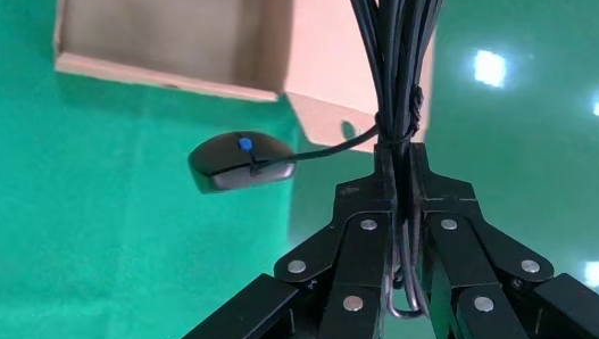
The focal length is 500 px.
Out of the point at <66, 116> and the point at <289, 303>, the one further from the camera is the point at <66, 116>.
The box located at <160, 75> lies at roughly forty-one centimetres from the camera.
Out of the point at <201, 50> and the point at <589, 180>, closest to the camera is the point at <201, 50>.
